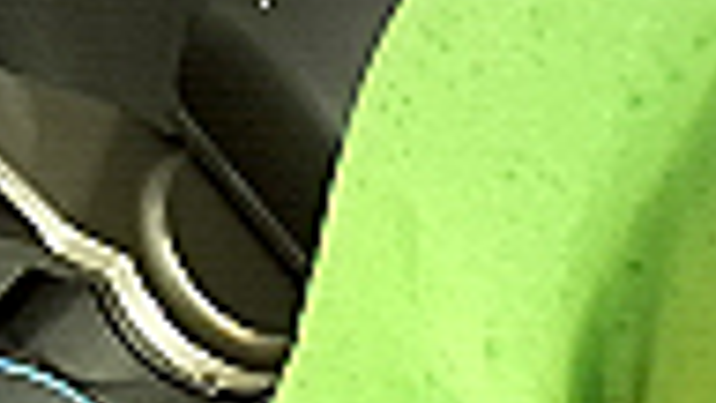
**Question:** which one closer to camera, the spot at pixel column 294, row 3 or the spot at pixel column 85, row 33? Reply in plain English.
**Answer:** Of the spot at pixel column 294, row 3 and the spot at pixel column 85, row 33, the lower depth value goes to the spot at pixel column 294, row 3.

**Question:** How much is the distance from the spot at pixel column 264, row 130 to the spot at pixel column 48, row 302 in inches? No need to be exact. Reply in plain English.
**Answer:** The actual distance between the spot at pixel column 264, row 130 and the spot at pixel column 48, row 302 is close to 5 in.

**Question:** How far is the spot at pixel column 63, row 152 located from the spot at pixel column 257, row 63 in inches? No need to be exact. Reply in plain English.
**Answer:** The distance separating the spot at pixel column 63, row 152 and the spot at pixel column 257, row 63 is roughly 4 in.

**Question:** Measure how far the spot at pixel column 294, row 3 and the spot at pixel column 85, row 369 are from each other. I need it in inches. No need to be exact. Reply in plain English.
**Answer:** The spot at pixel column 85, row 369 lies at a distance from the spot at pixel column 294, row 3 of about 7 in.

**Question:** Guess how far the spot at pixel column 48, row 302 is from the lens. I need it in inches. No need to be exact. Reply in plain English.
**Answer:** From where the picture was taken, the spot at pixel column 48, row 302 is about 12 in away.

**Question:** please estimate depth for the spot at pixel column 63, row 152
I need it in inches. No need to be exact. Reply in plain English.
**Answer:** From the look of it, the spot at pixel column 63, row 152 is 11 in from the camera.

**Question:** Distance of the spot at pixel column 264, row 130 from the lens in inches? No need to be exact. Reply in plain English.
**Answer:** Seen from the camera, the spot at pixel column 264, row 130 lies at a depth of 12 in.

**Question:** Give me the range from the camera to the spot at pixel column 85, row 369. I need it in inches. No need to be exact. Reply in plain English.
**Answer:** In this image, the depth of the spot at pixel column 85, row 369 is roughly 12 in.

